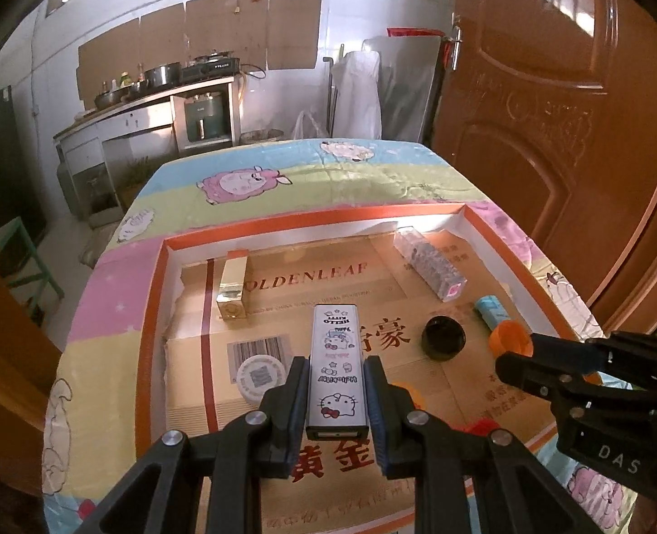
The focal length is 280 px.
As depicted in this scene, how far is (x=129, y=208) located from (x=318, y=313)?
356 mm

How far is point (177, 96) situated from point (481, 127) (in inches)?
56.21

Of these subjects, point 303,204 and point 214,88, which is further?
point 214,88

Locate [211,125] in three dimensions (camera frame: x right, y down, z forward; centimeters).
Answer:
(-67.4, -82.4, 135.5)

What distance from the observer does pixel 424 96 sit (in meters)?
1.07

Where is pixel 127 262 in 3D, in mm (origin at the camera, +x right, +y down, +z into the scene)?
(-210, -10, 236)

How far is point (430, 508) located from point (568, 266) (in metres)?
0.65

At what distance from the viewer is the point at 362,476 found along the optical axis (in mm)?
117

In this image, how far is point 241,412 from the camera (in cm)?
13.8

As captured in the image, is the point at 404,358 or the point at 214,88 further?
the point at 214,88

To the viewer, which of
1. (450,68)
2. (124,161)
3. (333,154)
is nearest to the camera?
(333,154)

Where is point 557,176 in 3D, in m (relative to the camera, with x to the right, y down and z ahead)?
(0.505, -0.218, 0.441)

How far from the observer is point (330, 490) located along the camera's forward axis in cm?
11.1

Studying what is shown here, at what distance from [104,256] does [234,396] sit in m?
0.24

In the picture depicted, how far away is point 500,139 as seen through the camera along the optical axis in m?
0.61

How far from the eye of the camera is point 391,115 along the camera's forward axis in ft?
4.60

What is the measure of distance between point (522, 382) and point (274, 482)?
0.470ft

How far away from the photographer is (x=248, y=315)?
189 mm

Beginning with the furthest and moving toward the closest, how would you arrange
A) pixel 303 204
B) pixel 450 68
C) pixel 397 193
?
pixel 450 68
pixel 397 193
pixel 303 204

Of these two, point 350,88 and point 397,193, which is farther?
point 350,88

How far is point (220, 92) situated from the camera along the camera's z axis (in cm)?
124.7

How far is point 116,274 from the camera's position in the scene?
8.74 inches

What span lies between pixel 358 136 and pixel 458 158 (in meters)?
0.59
